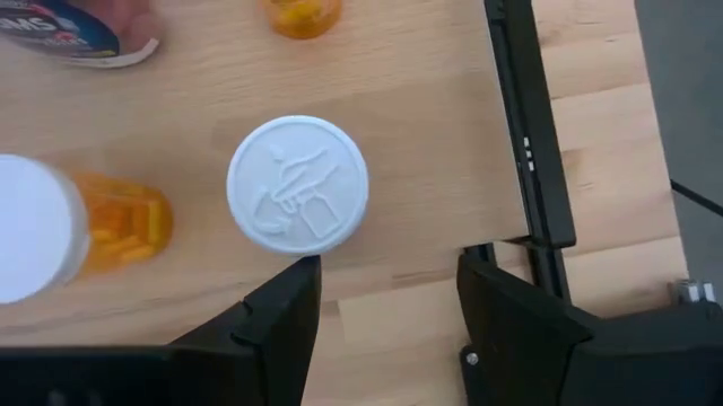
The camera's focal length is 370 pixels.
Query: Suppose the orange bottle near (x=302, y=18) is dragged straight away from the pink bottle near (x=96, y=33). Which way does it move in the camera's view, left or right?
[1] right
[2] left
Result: [1] right
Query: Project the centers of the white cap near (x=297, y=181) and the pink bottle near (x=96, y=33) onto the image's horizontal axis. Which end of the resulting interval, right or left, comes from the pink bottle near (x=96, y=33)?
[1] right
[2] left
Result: [2] left
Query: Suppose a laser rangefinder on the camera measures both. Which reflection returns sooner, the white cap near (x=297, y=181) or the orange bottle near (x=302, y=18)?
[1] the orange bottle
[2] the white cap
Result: [2] the white cap
